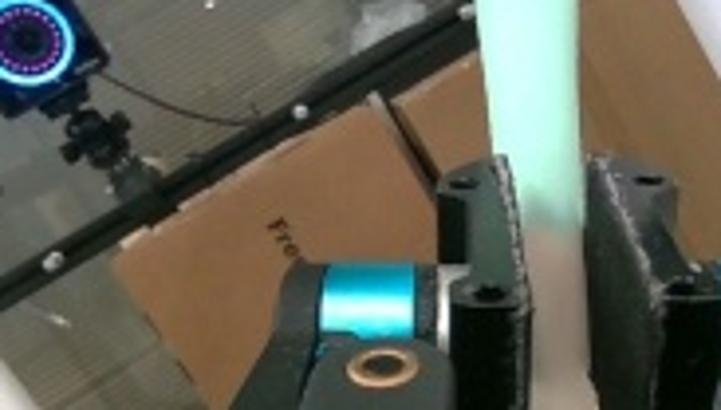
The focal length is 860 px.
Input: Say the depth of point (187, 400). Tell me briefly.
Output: Roughly 265 cm from the viewpoint.
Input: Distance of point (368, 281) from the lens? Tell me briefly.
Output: About 8 cm.
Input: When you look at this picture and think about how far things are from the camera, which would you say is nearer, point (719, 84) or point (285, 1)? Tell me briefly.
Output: Looks like point (719, 84).
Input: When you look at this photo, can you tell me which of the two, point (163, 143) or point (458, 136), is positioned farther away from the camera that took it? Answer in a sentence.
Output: Point (163, 143) is more distant.
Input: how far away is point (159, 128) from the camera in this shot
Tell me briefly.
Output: 257 cm.
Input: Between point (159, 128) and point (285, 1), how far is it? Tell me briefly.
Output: Straight line: 52 cm.
